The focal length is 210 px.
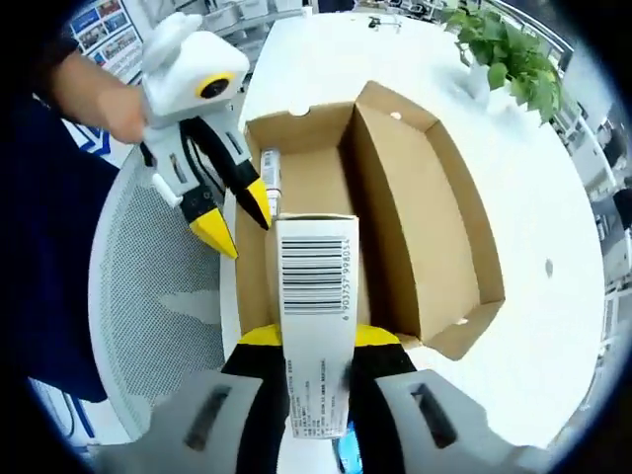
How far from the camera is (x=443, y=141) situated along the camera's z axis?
0.873ft

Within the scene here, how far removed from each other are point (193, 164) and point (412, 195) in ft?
0.694

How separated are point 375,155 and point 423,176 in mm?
75

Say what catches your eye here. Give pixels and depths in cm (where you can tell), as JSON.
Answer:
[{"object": "small white carton", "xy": [316, 327], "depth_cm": 7.3}, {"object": "white worktop", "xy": [553, 197]}]

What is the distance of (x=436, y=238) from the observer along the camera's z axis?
0.197 meters

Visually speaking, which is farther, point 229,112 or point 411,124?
point 411,124

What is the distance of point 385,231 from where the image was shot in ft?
0.703

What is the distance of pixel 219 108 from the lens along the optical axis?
0.148 meters

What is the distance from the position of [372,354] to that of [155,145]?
18.9 cm

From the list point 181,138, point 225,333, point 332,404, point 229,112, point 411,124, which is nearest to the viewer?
point 332,404

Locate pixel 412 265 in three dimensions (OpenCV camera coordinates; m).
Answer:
(0.082, 0.027, 0.164)

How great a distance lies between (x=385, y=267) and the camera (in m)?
0.219

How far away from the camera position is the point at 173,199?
12.8 centimetres

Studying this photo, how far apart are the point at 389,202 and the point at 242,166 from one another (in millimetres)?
145

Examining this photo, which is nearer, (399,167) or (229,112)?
(229,112)

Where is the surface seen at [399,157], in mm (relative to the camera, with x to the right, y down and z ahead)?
(98, -90, 222)

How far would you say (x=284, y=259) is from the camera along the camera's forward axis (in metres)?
0.073

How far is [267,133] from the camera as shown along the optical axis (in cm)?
27.1
